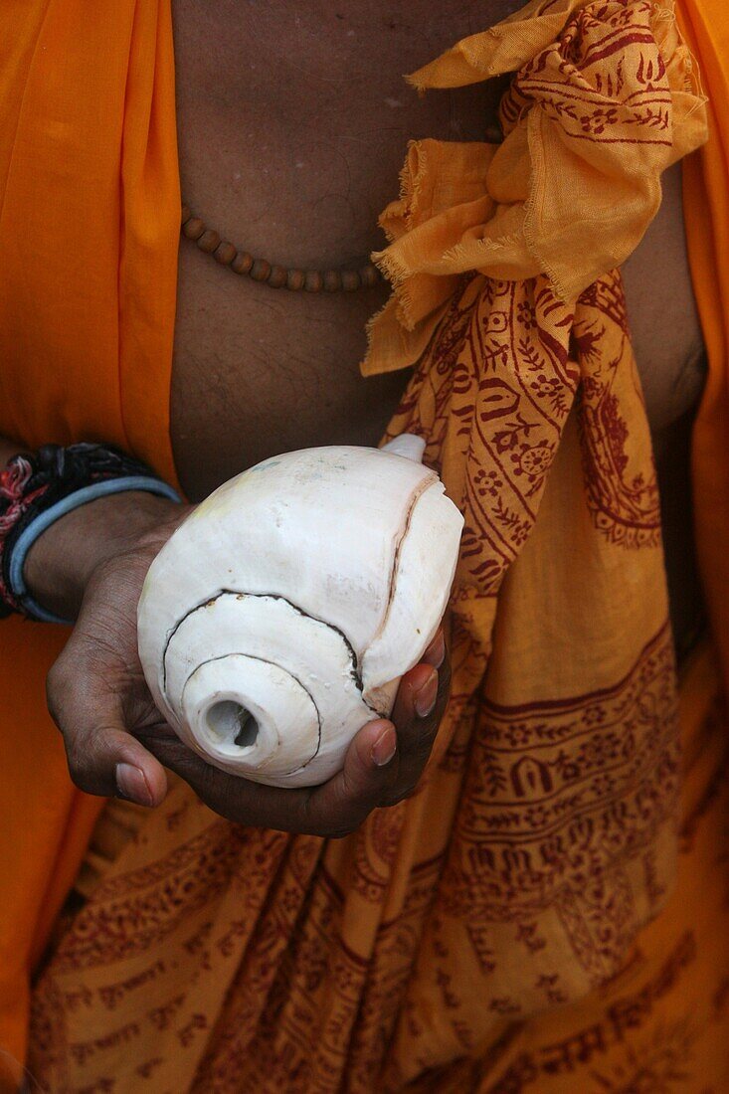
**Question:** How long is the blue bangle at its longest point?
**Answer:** 68mm

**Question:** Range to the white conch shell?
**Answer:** 449mm

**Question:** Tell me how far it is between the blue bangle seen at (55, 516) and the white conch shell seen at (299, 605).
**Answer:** 151mm

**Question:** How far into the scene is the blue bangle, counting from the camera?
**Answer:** 558mm

